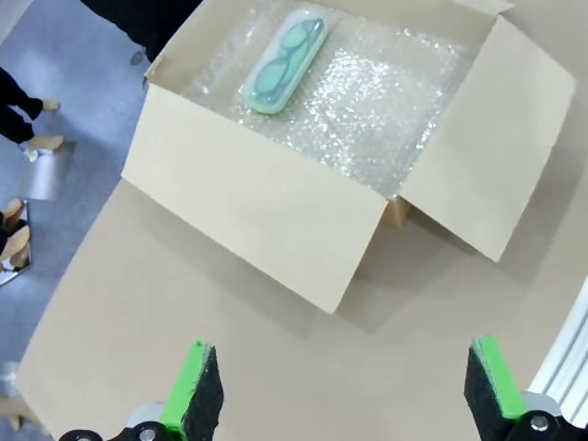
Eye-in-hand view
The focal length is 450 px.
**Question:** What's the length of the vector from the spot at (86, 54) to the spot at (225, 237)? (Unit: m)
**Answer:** around 2.217 meters

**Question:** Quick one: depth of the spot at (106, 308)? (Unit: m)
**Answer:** around 0.575 meters

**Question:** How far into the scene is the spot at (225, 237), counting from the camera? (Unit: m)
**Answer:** around 0.489 meters

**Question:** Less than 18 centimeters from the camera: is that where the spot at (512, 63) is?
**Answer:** no

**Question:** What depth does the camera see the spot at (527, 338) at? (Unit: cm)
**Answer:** around 42.0 centimeters

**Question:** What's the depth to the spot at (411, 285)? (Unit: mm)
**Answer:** around 473 millimeters

